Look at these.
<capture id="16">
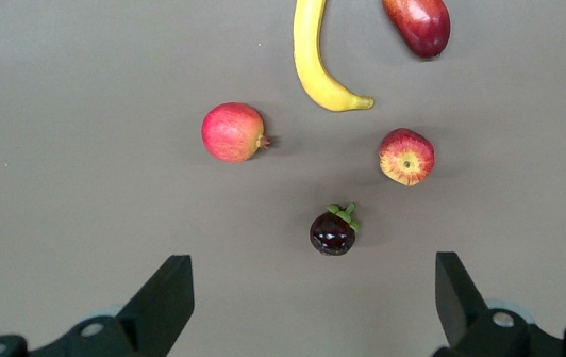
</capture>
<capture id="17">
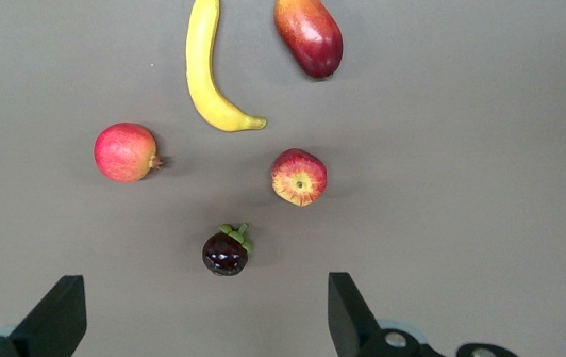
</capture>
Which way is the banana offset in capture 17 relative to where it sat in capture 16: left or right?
Left
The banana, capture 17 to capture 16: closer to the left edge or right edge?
Right edge
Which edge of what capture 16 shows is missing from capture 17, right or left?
Left
